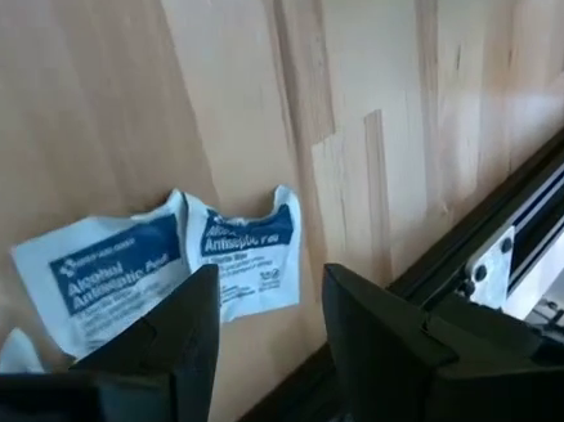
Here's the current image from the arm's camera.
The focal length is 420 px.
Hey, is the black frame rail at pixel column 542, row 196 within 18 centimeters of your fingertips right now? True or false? False.
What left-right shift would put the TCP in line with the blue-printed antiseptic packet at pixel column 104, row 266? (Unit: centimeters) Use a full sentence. To line the gripper up with the blue-printed antiseptic packet at pixel column 104, row 266, it needs to move 4.8 centimeters left.
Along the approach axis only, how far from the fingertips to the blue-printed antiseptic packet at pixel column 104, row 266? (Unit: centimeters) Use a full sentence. The forward offset of the blue-printed antiseptic packet at pixel column 104, row 266 from the gripper's fingertips along the gripper's axis is 0.7 centimeters.
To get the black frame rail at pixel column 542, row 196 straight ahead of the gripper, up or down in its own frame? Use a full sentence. In the end effector's frame, the vertical direction toward the black frame rail at pixel column 542, row 196 is down.
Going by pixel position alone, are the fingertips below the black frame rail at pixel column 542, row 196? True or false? True.
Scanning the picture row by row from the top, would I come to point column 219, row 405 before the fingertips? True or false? False.
